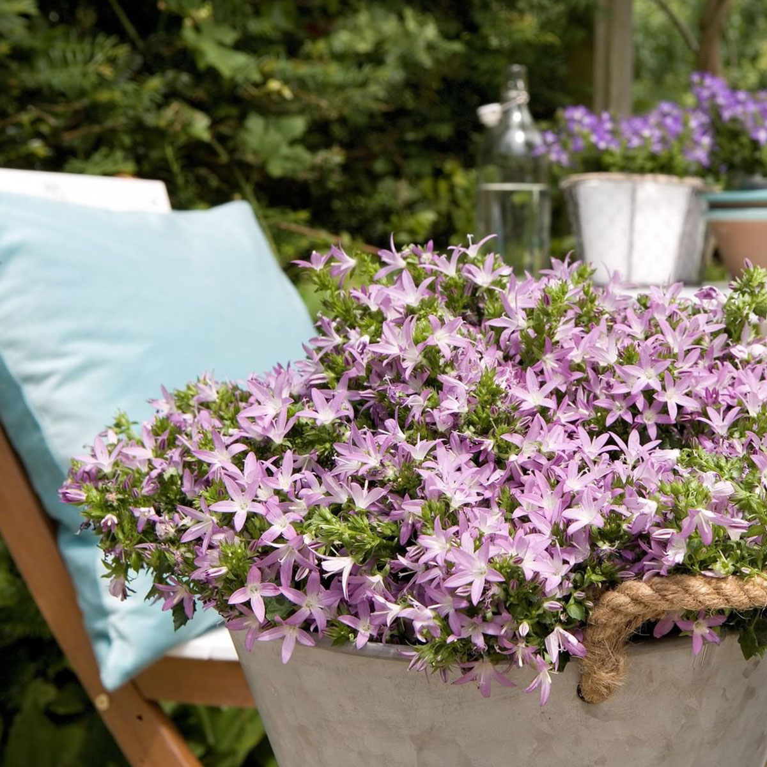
the planter rim at 636,177/the glass bottle at 514,180 farther from lens: glass bottle
the glass bottle at 514,180 width (meters): 0.1
the planter rim at 636,177 len (meters): 0.2
the galvanized metal bucket at 639,225 width across (meters): 0.2
the glass bottle at 514,180 measured length (meters): 0.3
